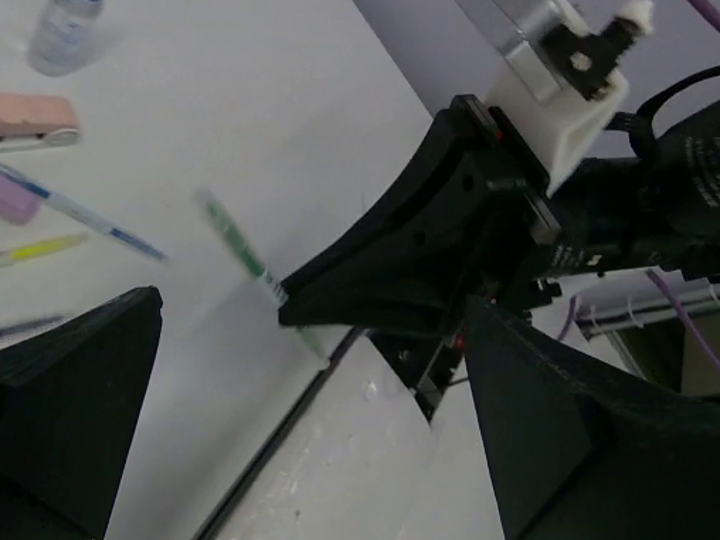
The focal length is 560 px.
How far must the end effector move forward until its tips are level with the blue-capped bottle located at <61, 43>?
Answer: 27.8 cm from the fingertips.
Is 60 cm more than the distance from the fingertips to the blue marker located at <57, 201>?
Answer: Yep.
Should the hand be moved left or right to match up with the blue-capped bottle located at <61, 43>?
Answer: Left, that's it.
